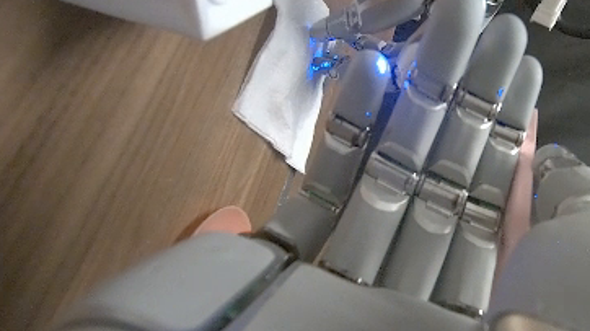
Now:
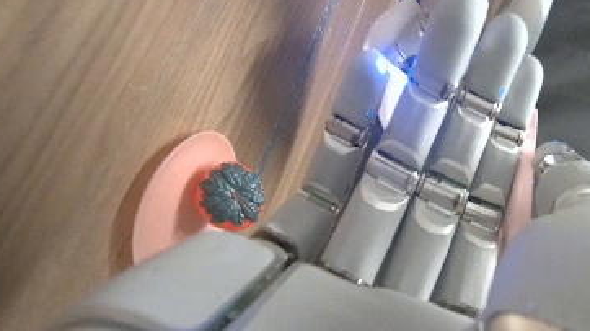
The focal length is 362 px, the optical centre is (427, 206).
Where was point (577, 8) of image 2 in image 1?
[565, 42]
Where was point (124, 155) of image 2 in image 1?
[154, 241]
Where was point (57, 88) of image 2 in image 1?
[101, 195]
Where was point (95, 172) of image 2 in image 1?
[130, 260]
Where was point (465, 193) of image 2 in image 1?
moved
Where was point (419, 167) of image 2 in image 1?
moved
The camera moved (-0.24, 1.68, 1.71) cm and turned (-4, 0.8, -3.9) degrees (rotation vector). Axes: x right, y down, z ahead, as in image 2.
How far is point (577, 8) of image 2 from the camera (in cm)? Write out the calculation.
Same point in image 1: (565, 42)
Lens distortion: small, but non-square pixels can throw off triangulation
Depth by eye ≈ 75.8 cm
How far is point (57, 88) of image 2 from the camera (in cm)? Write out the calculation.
Same point in image 1: (101, 195)
Lens distortion: small, but non-square pixels can throw off triangulation
Depth by eye ≈ 14.2 cm
